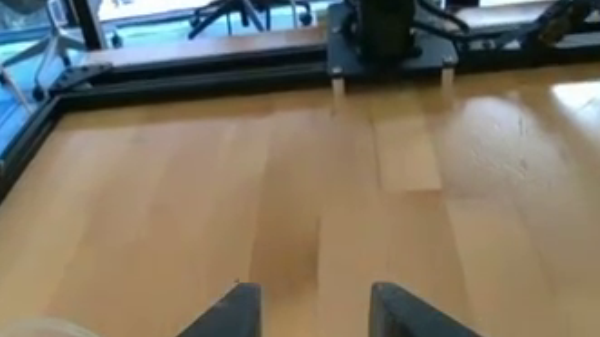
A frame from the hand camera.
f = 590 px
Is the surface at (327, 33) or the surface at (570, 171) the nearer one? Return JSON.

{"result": "surface at (570, 171)"}

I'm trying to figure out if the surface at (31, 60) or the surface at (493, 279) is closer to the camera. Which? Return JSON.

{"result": "surface at (493, 279)"}

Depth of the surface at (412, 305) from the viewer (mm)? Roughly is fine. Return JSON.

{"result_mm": 93}

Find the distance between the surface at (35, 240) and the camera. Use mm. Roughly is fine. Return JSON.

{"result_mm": 458}

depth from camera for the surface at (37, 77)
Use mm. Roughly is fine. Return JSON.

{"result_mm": 2898}

